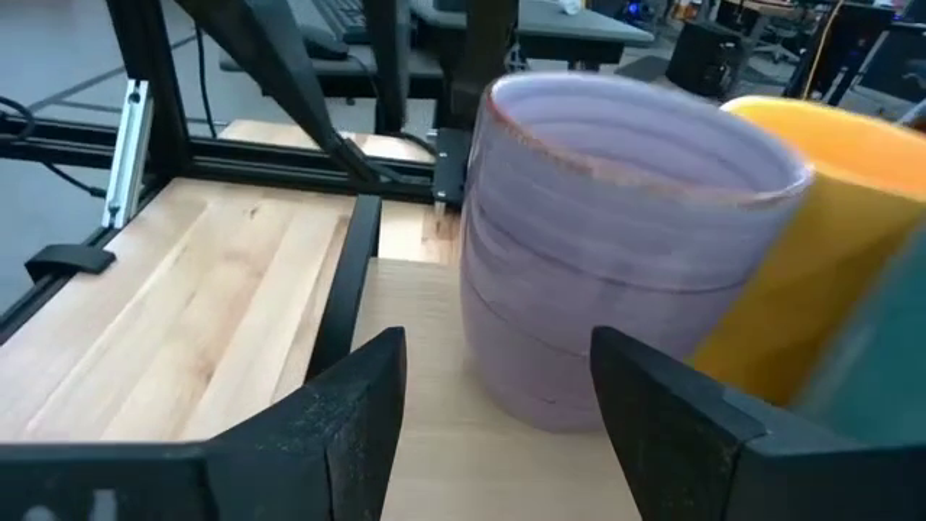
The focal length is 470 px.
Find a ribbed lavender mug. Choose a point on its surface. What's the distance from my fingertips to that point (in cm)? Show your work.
Where the fingertips would meet: at (505, 341), depth: about 10.9 cm
Ribbed lavender mug: at (634, 190), depth: about 10.2 cm
Ahead = object depth - fingertip depth = 10.2 - 10.9 = -0.7 cm
Right of the fingertips: about 2.7 cm
Down from the fingertips: about -3.4 cm
Straight-line distance = sqrt(ahead^2 + right^2 + down^2) = sqrt((-0.7)^2 + 2.7^2 + (-3.4)^2) = 4.4 cm
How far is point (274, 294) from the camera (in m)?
0.415
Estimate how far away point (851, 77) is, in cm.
300.9
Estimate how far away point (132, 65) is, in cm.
48.5
